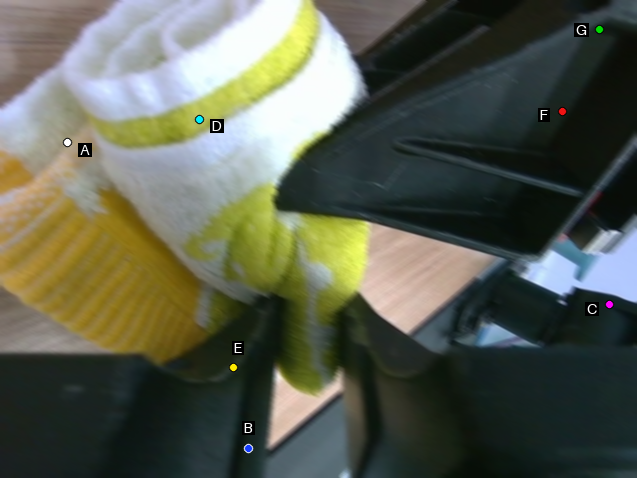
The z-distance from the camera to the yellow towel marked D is 3.0 inches.
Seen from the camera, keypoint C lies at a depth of 14.5 inches.
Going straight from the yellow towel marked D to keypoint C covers 16.8 inches.
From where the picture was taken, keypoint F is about 3.9 inches away.
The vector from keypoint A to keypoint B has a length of 2.9 inches.
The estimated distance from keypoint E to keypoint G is 4.0 inches.
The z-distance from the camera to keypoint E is 2.7 inches.
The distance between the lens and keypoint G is 3.2 inches.
